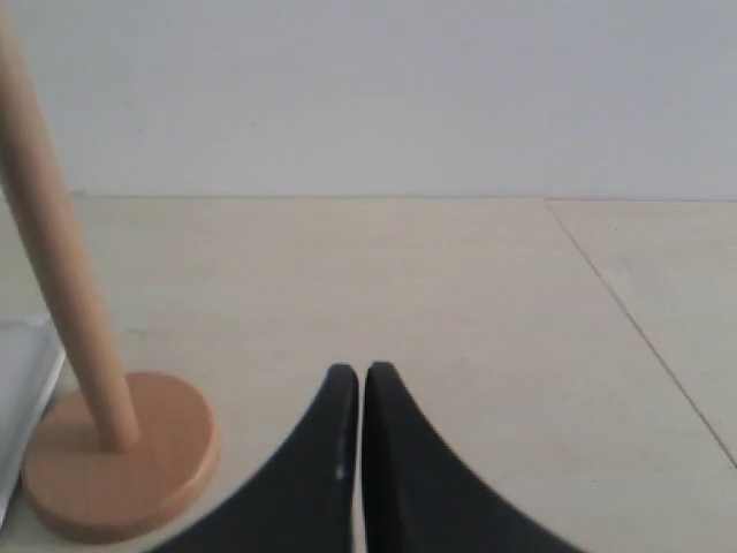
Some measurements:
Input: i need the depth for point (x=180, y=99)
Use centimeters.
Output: 61.8 centimeters
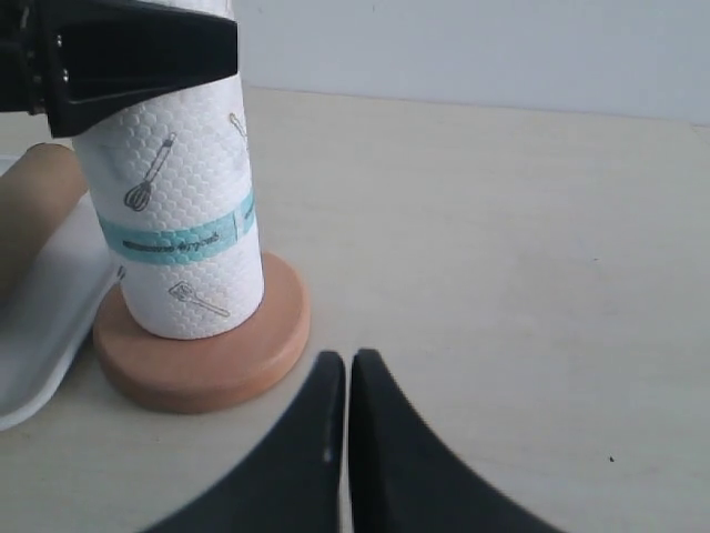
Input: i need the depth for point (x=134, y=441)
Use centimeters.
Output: 28.5 centimeters
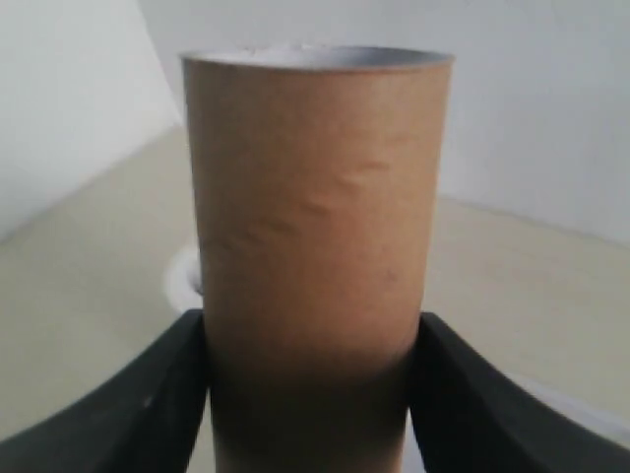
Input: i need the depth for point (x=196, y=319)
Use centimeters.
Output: 10.9 centimeters
